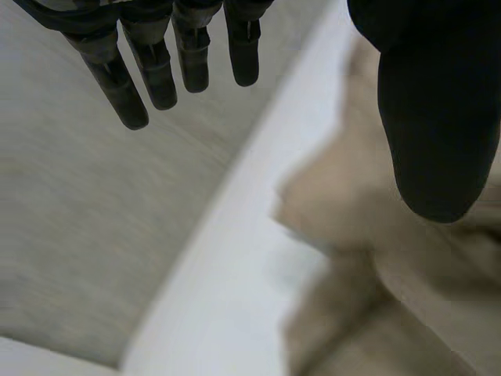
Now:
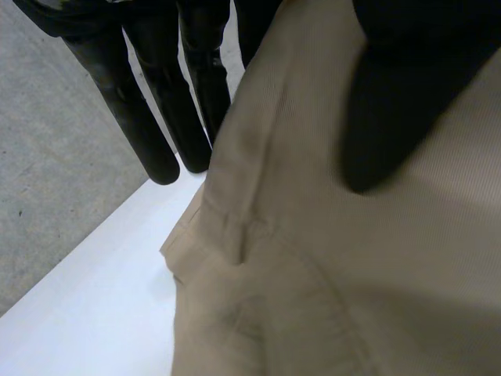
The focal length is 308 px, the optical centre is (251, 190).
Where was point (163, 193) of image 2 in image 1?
[245, 186]
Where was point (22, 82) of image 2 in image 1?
[138, 135]
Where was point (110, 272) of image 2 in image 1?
[227, 244]
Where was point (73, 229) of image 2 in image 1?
[191, 223]
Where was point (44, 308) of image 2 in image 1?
[192, 273]
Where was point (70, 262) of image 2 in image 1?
[196, 244]
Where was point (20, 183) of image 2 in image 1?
[154, 200]
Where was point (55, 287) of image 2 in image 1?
[193, 261]
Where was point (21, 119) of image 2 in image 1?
[143, 159]
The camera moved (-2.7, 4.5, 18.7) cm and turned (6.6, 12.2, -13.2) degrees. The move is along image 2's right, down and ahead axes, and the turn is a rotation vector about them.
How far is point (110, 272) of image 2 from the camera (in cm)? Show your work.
In image 1: (227, 244)
Lens distortion: small
Without the rotation = (227, 244) rotated by (-6.6, -12.2, 13.2) degrees = (141, 269)
Shift in x = 141 − 110 = 31 px
Pixels from centre = 141 − 251 = -110 px
Depth = (focal length × move right − pixels from centre × move ahead) ÷ shift = (308 × (-2.7) − (-110) × 18.7) ÷ 31 = (-831.6 − (-2057)) ÷ 31 = 1225.4 ÷ 31 = 39.5 cm
